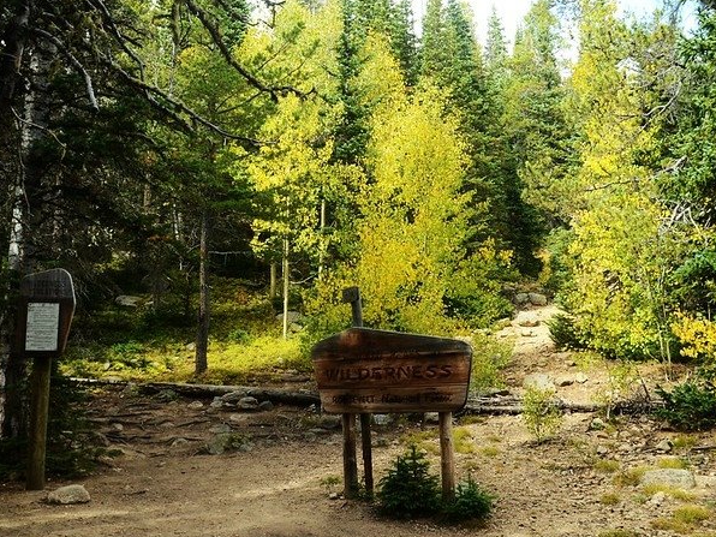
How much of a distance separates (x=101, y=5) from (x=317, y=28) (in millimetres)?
21231

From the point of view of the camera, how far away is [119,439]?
34.9 feet

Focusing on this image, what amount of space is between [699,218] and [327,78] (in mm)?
15057

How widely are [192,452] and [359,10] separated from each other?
28.3 metres

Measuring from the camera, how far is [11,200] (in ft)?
23.3

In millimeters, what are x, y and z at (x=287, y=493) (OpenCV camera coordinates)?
(-929, 2974, 7786)

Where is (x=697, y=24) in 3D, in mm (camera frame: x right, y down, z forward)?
(6602, -4743, 11419)

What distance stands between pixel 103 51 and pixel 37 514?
4936 millimetres

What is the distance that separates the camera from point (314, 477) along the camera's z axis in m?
8.68

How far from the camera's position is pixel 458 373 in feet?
21.3

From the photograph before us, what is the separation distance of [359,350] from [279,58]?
14716mm

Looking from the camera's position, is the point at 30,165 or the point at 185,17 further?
the point at 30,165

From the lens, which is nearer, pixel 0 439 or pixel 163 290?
pixel 0 439

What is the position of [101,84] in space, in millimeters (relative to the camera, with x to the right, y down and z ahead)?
(-2725, -1953, 6277)

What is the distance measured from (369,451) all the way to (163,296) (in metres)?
18.0

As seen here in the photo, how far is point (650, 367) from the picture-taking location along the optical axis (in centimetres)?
1558

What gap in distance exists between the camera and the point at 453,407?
6.50m

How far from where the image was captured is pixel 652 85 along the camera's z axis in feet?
45.4

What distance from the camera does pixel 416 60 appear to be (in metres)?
33.8

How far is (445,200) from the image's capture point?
613 inches

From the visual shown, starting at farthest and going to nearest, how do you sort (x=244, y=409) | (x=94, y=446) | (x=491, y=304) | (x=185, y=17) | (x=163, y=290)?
(x=163, y=290), (x=491, y=304), (x=244, y=409), (x=94, y=446), (x=185, y=17)

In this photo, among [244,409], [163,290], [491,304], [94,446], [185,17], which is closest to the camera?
[185,17]

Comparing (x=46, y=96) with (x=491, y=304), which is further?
(x=491, y=304)
